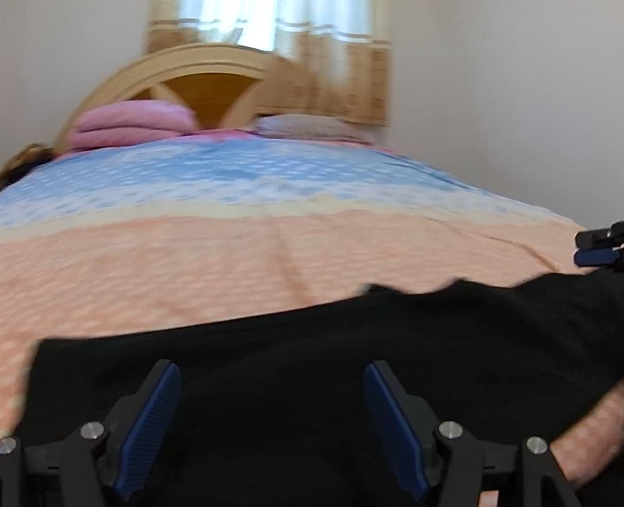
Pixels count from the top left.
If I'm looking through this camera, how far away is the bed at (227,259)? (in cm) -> approximately 33.5 centimeters
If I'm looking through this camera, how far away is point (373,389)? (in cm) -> approximately 10.5 centimeters
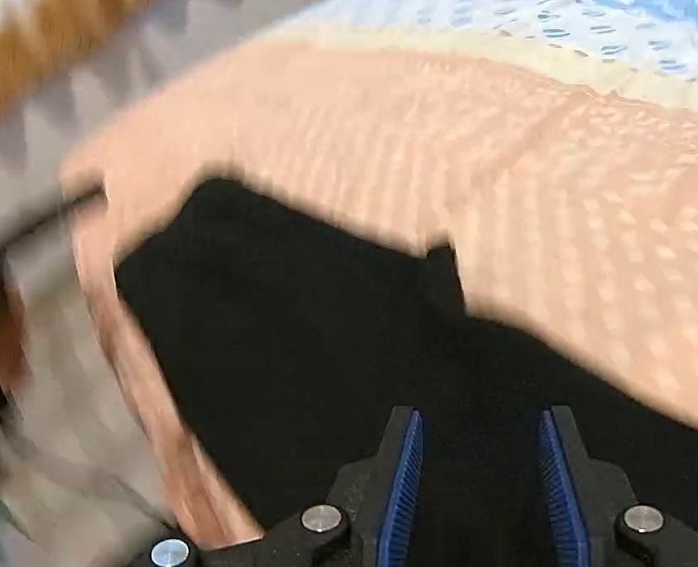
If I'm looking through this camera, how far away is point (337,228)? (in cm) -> approximately 32.5 centimeters
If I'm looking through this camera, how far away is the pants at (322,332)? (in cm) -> approximately 26.2 centimeters
